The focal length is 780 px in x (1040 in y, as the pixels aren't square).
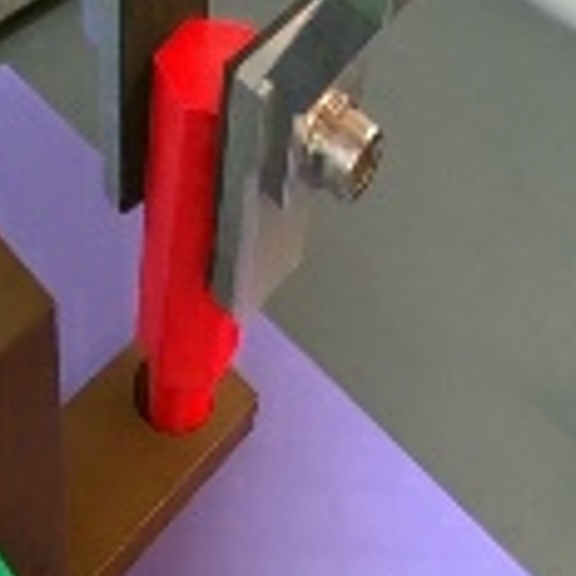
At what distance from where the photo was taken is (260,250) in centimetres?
13.1

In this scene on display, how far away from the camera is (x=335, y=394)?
205 mm

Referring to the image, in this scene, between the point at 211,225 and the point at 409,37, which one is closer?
the point at 211,225

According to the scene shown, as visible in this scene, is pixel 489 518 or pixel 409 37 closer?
pixel 489 518

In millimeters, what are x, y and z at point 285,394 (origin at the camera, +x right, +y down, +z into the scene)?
(-1, 21, 202)

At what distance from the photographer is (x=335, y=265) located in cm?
31.0

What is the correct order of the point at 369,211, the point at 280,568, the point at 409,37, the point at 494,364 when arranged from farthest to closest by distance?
the point at 409,37 → the point at 369,211 → the point at 494,364 → the point at 280,568

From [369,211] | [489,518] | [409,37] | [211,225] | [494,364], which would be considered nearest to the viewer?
[211,225]

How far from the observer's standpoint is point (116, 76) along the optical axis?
0.131 metres

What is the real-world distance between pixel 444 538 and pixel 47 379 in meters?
0.113

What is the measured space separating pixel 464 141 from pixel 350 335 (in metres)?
0.108

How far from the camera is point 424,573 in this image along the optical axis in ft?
0.599

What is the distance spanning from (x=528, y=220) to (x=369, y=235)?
6.9cm

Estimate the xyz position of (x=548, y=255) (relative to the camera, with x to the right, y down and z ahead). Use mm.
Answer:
(102, -9, 333)

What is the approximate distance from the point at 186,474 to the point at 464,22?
11.69 inches

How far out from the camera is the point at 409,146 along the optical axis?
356mm

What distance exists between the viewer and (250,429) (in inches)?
7.59

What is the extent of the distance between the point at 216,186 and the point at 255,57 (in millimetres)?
22

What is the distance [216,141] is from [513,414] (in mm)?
187

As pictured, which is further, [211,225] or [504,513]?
[504,513]

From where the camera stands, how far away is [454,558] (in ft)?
0.611

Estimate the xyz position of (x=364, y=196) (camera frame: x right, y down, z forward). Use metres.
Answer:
(0.030, -0.028, 0.334)

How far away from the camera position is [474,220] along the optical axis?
33.6 cm
